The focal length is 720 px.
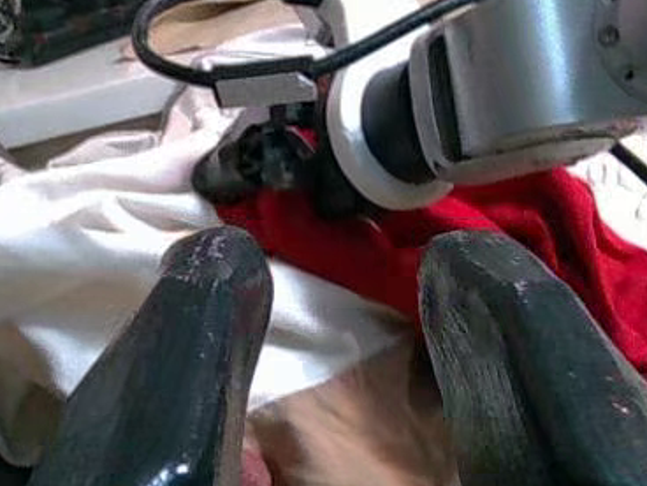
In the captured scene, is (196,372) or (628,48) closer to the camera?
(196,372)

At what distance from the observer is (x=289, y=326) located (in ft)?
0.909

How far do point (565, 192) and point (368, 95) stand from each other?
0.159 metres

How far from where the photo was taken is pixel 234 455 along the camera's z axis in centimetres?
7.5

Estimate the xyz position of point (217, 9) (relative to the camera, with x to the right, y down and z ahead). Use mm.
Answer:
(-115, -252, 752)

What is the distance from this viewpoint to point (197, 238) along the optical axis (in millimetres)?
91

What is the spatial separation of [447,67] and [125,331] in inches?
7.04

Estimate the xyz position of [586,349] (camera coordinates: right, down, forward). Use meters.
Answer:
(0.025, 0.010, 0.070)

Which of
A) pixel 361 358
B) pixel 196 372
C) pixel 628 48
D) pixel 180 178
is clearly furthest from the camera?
pixel 180 178

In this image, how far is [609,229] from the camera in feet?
1.456

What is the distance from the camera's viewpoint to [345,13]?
0.875 ft

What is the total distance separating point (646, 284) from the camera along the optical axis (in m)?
0.400

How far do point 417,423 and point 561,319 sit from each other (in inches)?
8.60

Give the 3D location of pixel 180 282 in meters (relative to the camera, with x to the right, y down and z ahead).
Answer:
(-0.016, 0.004, 0.079)

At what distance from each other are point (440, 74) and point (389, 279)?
3.59 inches

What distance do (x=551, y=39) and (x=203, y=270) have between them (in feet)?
0.518

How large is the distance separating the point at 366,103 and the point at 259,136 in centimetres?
5.4

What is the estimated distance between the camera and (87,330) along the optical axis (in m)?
0.289

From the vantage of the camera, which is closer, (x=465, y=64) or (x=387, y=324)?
(x=465, y=64)

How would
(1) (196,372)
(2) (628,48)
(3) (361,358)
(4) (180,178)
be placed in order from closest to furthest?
(1) (196,372), (2) (628,48), (3) (361,358), (4) (180,178)

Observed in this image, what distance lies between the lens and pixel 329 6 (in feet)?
0.903

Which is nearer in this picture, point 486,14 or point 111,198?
point 486,14

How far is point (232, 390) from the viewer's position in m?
0.073
